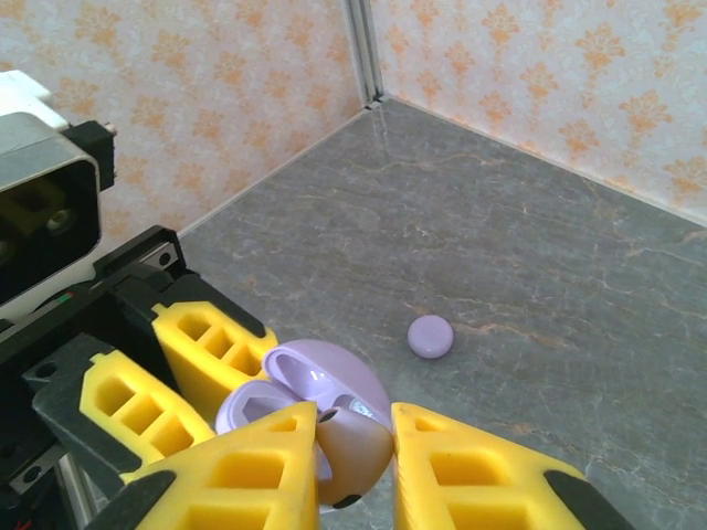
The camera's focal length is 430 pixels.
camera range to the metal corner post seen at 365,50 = 0.815 m
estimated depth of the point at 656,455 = 0.371 m
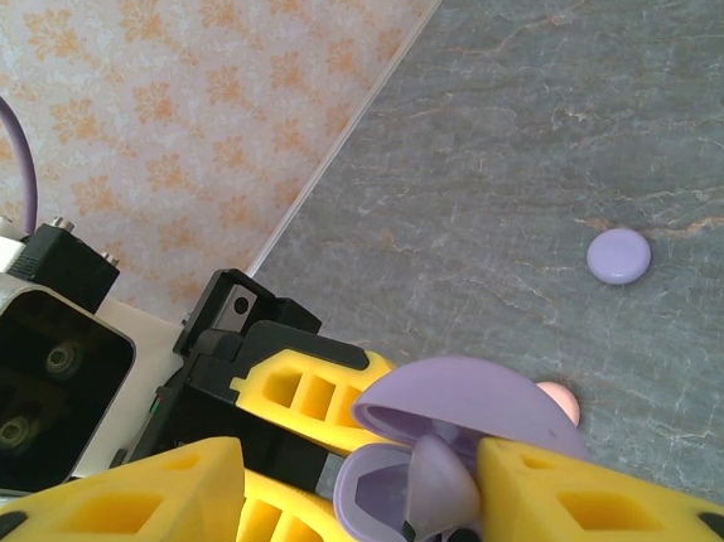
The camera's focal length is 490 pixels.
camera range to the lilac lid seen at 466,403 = 0.092 m
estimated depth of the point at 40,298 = 0.105 m
